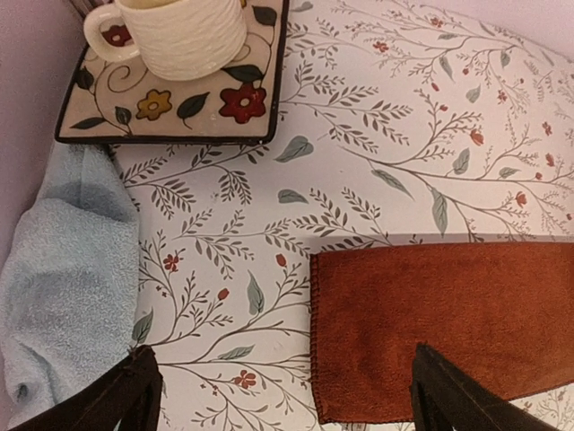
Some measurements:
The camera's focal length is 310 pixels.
Question: Determine how far the end effector tips are from the towel at 68,280.
Answer: 197 millimetres

